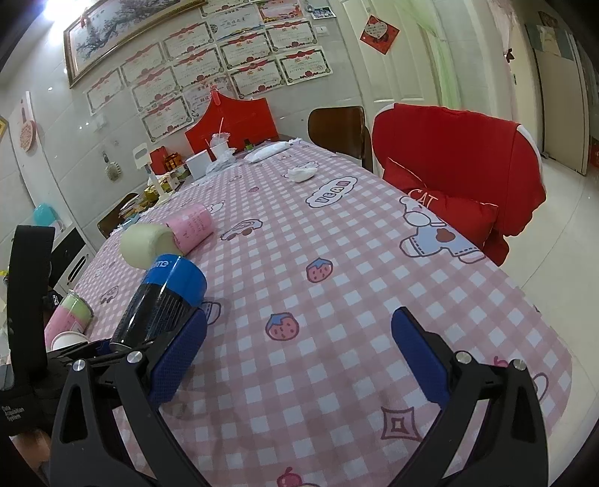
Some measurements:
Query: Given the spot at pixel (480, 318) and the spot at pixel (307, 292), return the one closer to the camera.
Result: the spot at pixel (480, 318)
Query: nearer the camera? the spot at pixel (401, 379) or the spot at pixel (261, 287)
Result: the spot at pixel (401, 379)
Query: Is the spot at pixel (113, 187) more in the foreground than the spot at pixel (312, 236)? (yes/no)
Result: no
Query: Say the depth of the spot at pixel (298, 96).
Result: 108.1 centimetres
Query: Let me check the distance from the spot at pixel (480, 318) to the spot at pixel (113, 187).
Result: 159.0 centimetres
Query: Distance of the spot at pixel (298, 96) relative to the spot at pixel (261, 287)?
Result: 121.2 centimetres
